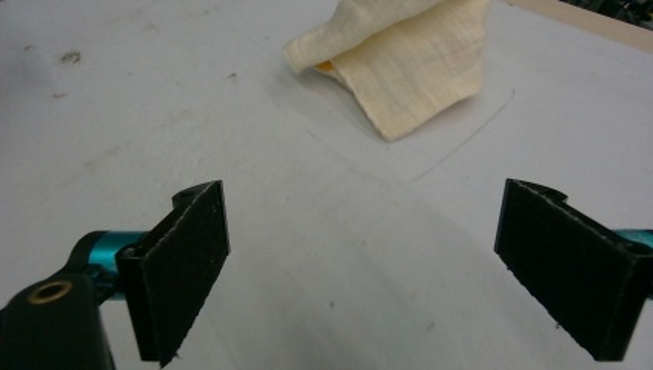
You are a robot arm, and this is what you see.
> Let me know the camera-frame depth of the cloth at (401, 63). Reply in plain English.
The z-distance from the camera to the cloth at (401, 63) is 21.9 centimeters.
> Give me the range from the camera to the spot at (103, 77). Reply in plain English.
From the viewpoint of this photo, the spot at (103, 77) is 27.1 centimeters away.
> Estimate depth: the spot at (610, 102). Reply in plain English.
As far as I can tell, the spot at (610, 102) is 22.5 centimeters from the camera.
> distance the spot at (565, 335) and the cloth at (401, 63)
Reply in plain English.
The distance from the spot at (565, 335) to the cloth at (401, 63) is 17.2 centimeters.
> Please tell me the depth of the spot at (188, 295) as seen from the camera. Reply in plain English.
The spot at (188, 295) has a depth from the camera of 7.7 centimeters.
